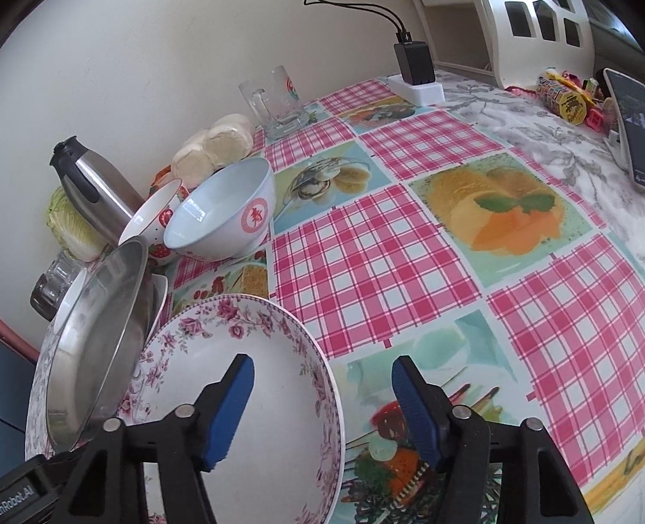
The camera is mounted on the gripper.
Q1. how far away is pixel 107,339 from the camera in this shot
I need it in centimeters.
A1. about 19.9 centimeters

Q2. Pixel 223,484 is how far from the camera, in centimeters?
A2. about 10.2 centimeters

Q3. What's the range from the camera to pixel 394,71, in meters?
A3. about 0.508 meters

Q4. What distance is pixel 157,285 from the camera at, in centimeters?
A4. about 20.6 centimeters

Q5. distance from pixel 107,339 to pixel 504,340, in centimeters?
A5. about 32.8 centimeters

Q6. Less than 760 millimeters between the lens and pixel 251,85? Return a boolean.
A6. true

